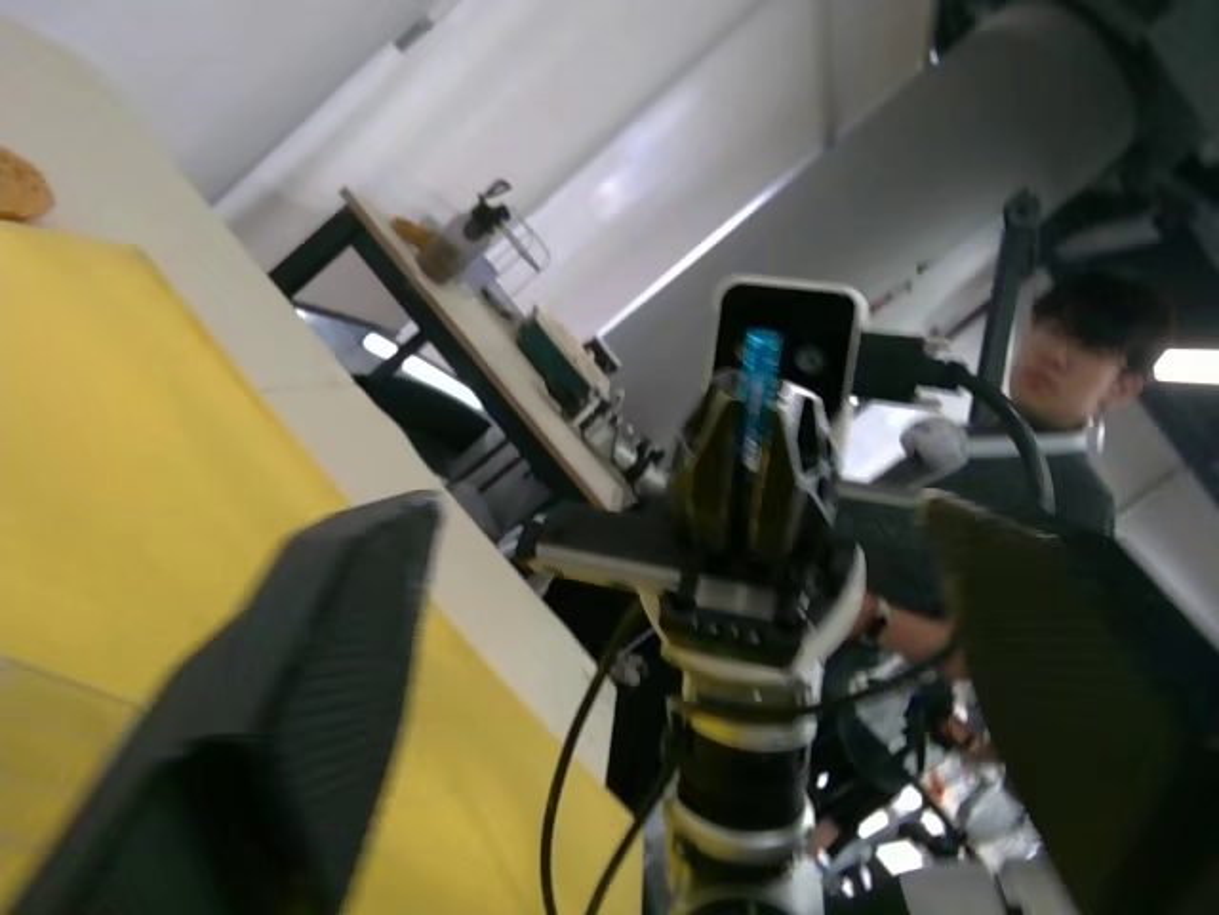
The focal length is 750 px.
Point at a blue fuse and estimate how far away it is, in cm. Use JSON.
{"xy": [764, 344], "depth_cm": 17.0}
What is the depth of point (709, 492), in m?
0.180
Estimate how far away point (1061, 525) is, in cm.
7.7
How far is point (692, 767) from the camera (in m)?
0.267
